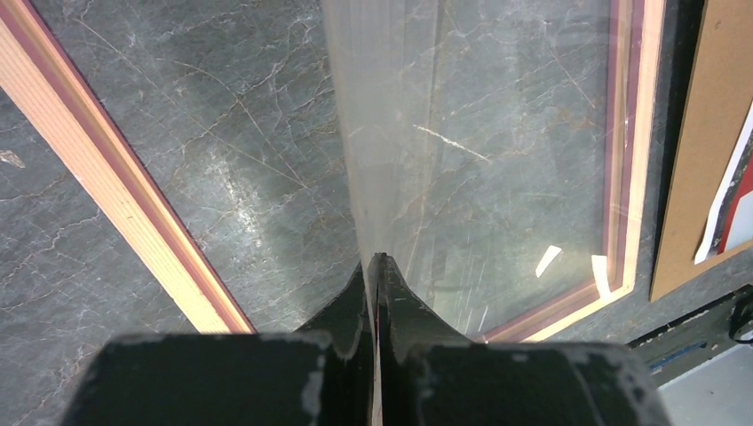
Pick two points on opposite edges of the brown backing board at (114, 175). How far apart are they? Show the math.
Actual span ≈ 2.9 cm
Endpoints: (89, 193), (137, 159)
Span in pixels = √((137 − 89)² + (193 − 159)²) = 59 px
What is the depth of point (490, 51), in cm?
23.2
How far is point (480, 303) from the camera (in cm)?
33.0
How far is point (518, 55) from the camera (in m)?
0.239
